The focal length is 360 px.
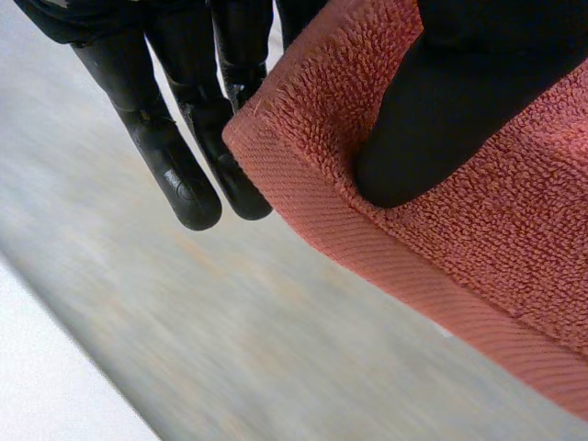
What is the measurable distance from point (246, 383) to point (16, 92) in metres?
0.68

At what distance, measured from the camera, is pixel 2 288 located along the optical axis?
0.55 metres

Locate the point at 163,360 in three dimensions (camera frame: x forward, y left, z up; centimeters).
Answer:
(51.3, 18.7, -19.6)

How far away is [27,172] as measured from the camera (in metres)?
0.63

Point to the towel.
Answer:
(497, 248)

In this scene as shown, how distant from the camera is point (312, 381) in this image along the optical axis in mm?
465

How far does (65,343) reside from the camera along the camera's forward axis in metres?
0.54

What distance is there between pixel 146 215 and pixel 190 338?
204 mm

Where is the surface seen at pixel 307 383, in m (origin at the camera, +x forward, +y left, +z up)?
(0.466, -0.016, -0.207)

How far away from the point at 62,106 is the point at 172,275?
0.39m

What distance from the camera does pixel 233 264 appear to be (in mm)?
520

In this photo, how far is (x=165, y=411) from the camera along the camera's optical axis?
1.633 feet

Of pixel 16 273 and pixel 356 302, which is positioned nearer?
pixel 356 302

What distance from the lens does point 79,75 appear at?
652 mm

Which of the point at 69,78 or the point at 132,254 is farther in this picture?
the point at 69,78

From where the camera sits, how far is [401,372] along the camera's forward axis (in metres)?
0.44

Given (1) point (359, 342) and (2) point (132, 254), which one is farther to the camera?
(2) point (132, 254)

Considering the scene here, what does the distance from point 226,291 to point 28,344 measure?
11.49 inches
